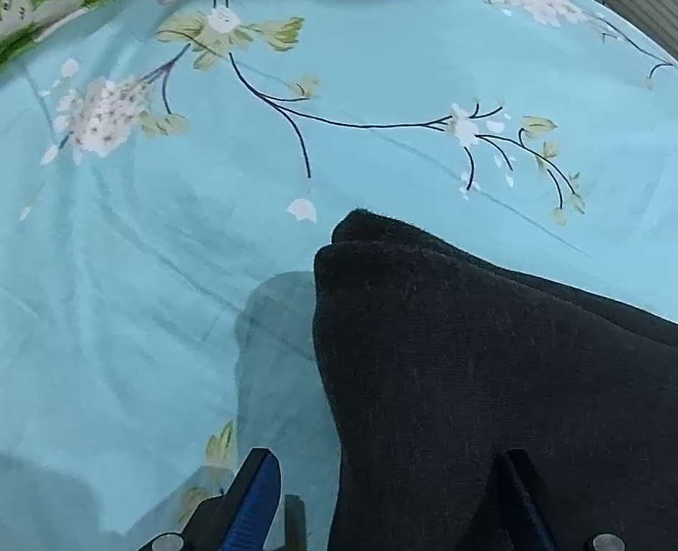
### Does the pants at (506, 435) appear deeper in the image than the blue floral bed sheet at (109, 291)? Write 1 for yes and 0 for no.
0

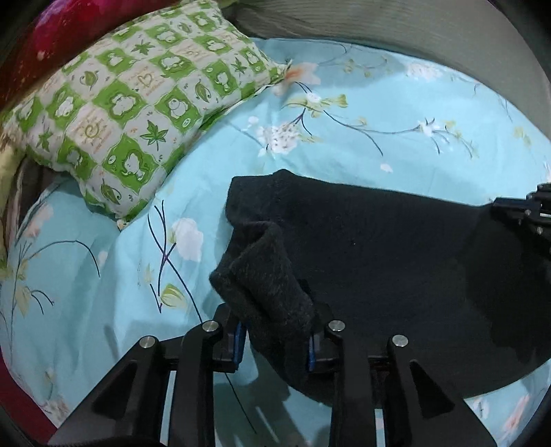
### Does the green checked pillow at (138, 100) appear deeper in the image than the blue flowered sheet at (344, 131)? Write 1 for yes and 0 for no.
0

